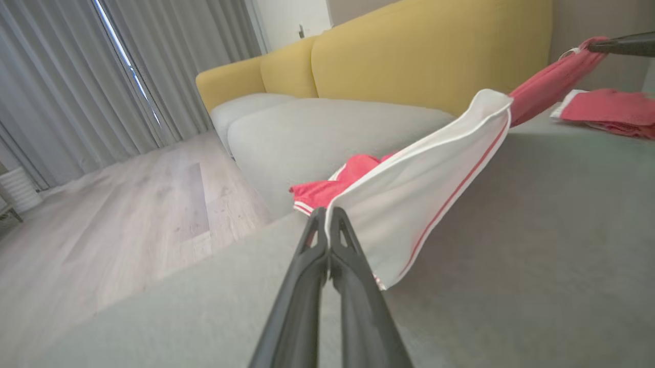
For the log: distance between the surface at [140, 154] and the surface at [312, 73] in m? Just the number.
2.64

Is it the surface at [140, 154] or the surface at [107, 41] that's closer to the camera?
surface at [107, 41]

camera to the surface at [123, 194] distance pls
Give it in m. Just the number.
1.82

